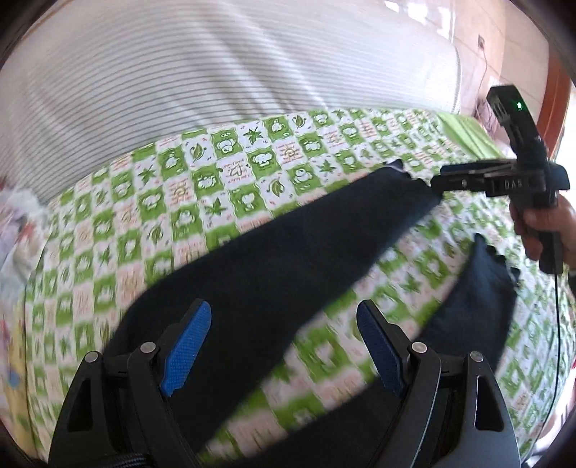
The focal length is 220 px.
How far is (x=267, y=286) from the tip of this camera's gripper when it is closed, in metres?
0.080

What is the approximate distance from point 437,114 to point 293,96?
432 mm

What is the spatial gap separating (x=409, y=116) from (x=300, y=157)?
0.319 m

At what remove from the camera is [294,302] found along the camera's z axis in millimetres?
199

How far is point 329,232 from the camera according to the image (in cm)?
24.4

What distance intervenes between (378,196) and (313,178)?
9.4 centimetres

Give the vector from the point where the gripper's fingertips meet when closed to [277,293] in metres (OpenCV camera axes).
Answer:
(-0.006, 0.015, 0.074)

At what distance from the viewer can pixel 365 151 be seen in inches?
13.04

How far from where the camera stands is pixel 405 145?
0.349 meters

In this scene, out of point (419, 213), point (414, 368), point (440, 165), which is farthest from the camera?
point (440, 165)

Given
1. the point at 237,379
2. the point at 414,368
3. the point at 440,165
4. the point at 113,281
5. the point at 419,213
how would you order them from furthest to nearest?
the point at 440,165 > the point at 419,213 > the point at 113,281 > the point at 237,379 > the point at 414,368

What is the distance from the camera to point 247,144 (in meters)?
0.302

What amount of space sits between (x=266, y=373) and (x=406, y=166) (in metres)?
0.361

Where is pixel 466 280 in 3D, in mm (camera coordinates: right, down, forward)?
(219, 47, 195)

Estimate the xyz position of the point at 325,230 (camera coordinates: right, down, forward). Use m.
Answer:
(0.047, -0.011, 0.245)

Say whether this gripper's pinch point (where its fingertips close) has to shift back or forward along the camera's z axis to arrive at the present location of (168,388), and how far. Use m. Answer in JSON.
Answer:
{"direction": "back", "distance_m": 0.075}

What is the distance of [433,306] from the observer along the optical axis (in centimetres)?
19.6

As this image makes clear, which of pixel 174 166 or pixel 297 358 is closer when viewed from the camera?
pixel 297 358

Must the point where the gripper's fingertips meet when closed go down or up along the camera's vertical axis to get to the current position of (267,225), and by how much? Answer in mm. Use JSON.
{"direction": "up", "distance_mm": 52}

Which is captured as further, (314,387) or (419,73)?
(419,73)

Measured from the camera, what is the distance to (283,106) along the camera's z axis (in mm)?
333

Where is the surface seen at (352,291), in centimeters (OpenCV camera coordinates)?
(7.2, 5.3, 21.8)

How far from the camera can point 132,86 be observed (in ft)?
0.651

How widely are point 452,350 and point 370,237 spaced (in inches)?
6.42

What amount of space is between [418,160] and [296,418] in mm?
423

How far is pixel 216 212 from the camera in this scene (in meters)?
0.262
